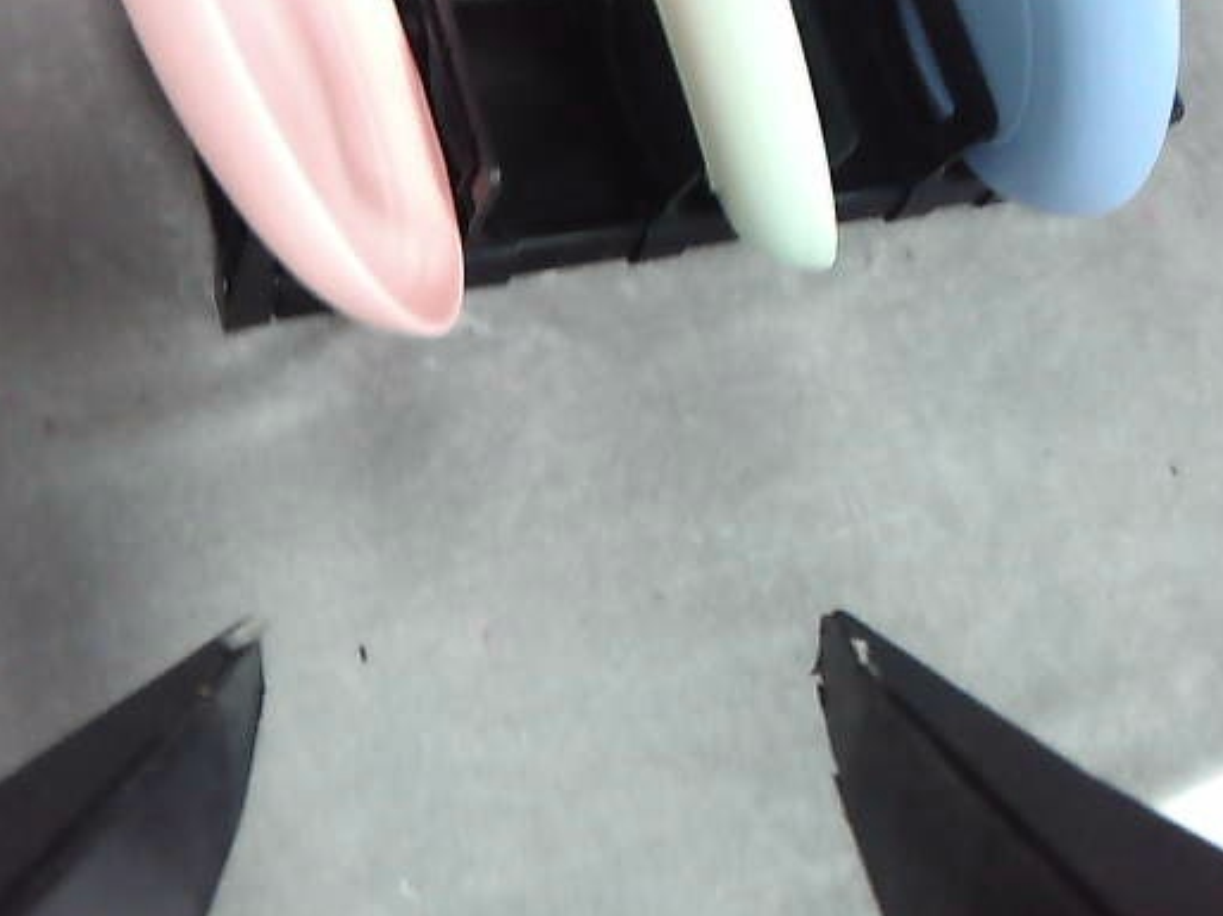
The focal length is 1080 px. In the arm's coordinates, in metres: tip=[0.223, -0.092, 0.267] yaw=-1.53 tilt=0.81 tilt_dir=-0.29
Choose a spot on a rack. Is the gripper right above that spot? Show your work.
Rack: pixel (550, 153)
Going straight down, the gripper lands at: (300, 773)
Error right in the image ≈ 0.074 m
Error up in the image ≈ 0.228 m
Image right, in the arm's axes = (cos(yaw), sin(yaw)) = (cos(-1.53), sin(-1.53)) = (0.041, -0.999)
Image up, in the arm's axes = (-sin(yaw), cos(yaw)) = (0.999, 0.041)
Move = error right × image right + error up × image up = 0.074 × (0.041, -0.999) + 0.228 × (0.999, 0.041) = (0.231, -0.065) m
New position = tip + move = (0.223, -0.092) + (0.231, -0.065) = (0.454, -0.157) m
Length of the move = √(0.231² + (-0.065)²) = 0.240 m
Lined up (within 0.02 m)? 0.240 ≥ 0.02, so no
